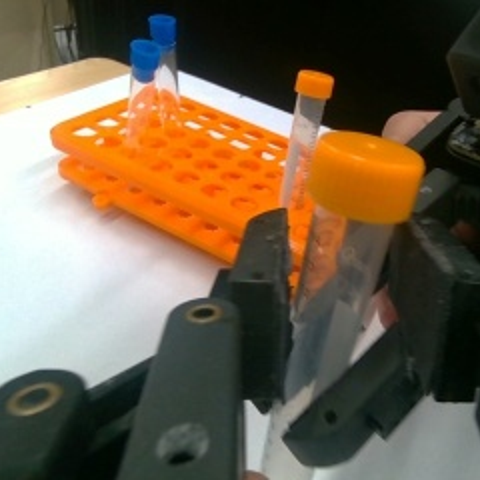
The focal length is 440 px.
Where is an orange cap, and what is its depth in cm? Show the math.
Position in the image: (365, 177)
Edge pixels: (351, 216), (378, 136)
Size in the image = sqrt((378 - 351)^2 + (216 - 136)^2) = 84 px
Real size: about 1.6 cm
Distance from the camera = focal length * real size / size in the image = 440 * 1.6 / 84 = 8.4 cm
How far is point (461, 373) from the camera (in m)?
0.077
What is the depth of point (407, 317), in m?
0.094
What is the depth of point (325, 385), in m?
0.103
